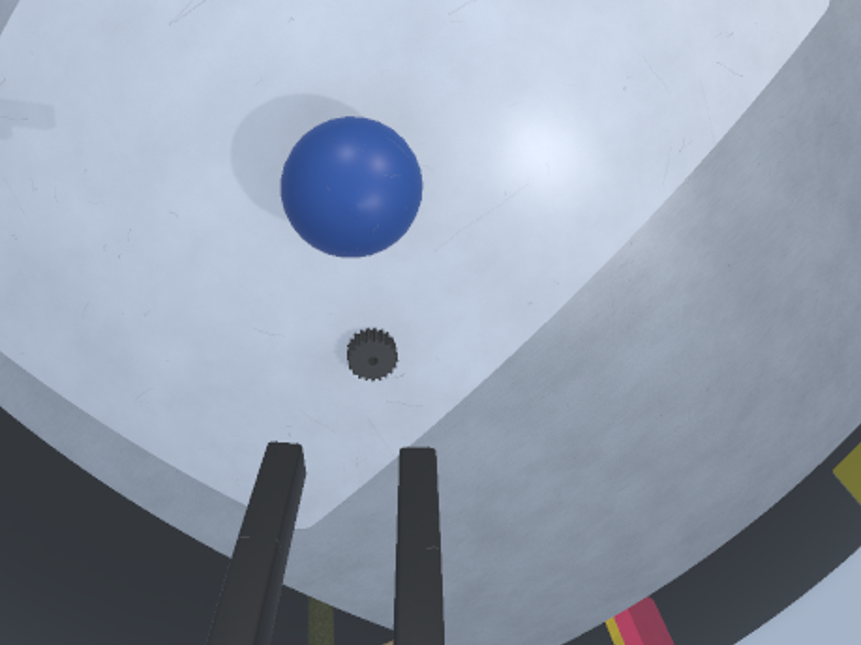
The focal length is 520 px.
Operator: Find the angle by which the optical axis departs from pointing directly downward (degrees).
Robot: 31°
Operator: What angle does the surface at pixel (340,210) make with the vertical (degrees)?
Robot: 81°
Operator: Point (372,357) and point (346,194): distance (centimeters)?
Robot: 14cm
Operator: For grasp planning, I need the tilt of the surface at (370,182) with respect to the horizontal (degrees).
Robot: 22°
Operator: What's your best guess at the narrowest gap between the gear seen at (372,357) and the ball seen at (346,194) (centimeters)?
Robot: 7cm
